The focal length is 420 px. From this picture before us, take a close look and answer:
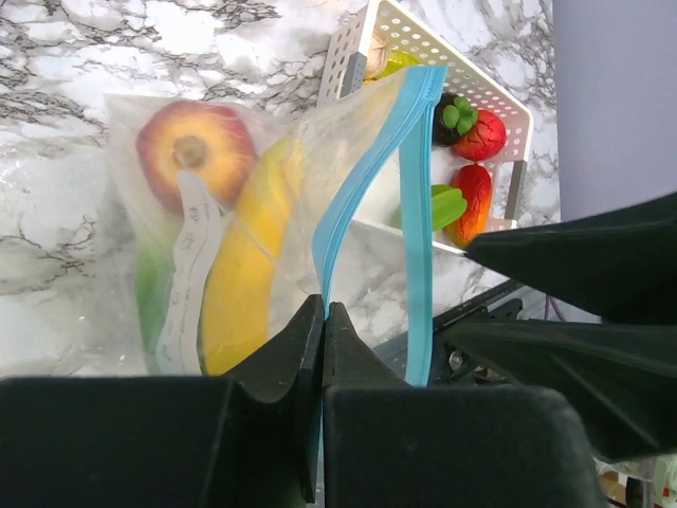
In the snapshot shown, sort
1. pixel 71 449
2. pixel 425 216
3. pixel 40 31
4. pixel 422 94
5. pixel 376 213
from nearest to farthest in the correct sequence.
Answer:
pixel 71 449, pixel 422 94, pixel 425 216, pixel 40 31, pixel 376 213

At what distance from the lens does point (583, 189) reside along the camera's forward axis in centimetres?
77.1

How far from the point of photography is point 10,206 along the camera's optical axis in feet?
0.955

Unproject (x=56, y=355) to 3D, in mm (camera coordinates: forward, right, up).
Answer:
(316, -219, -74)

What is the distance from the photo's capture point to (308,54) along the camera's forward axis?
42.7 centimetres

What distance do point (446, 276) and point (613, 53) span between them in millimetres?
479

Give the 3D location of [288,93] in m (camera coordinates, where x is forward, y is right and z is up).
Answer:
(0.416, -0.053, 0.166)

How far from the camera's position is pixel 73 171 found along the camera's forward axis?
31.2 cm

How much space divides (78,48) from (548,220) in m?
0.745

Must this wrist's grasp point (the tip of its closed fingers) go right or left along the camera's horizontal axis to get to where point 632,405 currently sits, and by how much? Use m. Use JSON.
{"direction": "right", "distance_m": 0.112}

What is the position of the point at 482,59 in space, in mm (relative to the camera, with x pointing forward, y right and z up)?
(601, 207, 291)

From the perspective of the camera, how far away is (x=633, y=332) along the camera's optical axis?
0.135 metres

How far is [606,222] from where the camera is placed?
6.72 inches

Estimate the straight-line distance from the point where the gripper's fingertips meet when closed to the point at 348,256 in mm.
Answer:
333

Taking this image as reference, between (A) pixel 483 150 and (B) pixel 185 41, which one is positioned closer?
(B) pixel 185 41

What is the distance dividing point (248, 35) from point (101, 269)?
0.248 meters

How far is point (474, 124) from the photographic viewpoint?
52.1 cm

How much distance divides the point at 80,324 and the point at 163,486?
354 mm

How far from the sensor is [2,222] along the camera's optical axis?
0.289 metres

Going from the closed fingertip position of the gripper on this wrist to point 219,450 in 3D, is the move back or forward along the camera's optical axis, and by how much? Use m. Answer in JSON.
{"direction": "back", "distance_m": 0.113}

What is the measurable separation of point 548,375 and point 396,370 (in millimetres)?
404

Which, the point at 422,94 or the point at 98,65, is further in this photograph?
the point at 98,65

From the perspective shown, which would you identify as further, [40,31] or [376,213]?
[376,213]

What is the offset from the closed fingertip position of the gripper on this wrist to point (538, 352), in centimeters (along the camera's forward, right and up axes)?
(0.0, 7.8, -1.5)

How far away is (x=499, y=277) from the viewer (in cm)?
67.6

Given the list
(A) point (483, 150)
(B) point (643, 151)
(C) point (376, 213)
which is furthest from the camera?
(B) point (643, 151)

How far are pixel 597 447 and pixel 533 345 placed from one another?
2.15 inches
